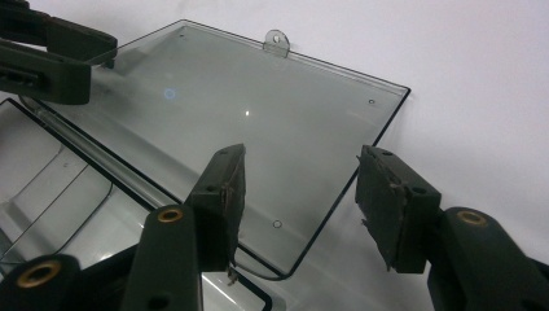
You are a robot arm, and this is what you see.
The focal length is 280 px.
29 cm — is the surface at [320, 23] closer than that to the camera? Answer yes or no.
yes

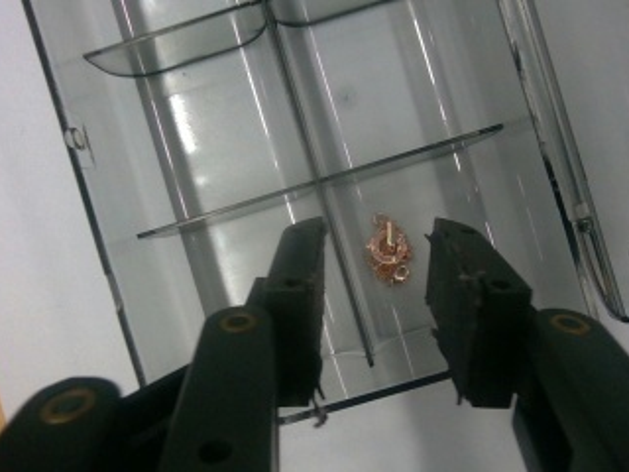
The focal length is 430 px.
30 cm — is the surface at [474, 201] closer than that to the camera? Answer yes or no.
yes

